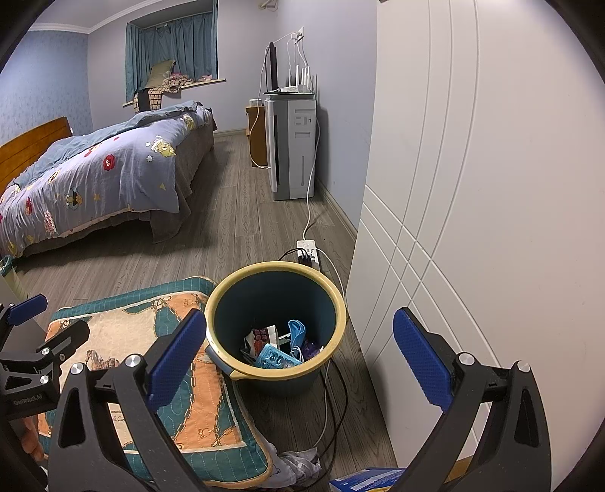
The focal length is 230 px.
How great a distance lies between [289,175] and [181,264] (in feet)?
2.38

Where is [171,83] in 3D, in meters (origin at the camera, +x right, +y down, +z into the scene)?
(-1.848, -2.362, 2.343)

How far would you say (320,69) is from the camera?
0.98 m

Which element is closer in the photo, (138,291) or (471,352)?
(471,352)

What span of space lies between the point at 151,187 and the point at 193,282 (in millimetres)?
611

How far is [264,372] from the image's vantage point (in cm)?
31.2

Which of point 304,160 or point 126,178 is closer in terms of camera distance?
point 126,178

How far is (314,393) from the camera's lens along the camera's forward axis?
507mm

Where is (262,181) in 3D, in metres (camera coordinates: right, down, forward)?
(-0.254, -0.461, 1.550)

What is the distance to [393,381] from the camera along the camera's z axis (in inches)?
15.94

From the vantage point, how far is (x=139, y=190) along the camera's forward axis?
804mm

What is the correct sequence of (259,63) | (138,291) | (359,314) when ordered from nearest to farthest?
(138,291) < (359,314) < (259,63)

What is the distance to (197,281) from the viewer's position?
495 millimetres

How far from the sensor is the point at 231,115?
2886 millimetres

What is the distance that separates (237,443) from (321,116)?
135.7cm

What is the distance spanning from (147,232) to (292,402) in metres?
1.10

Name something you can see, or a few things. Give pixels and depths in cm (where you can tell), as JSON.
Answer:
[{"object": "light blue blister pack", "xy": [276, 357], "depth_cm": 46.3}, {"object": "red-printed wrapper", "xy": [261, 337], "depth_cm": 49.9}, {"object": "white wardrobe", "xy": [491, 189], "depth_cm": 17.2}, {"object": "white air purifier", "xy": [291, 147], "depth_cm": 113.7}, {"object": "bed", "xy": [94, 178]}, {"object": "blue box", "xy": [363, 482]}]

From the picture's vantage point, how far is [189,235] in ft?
3.44
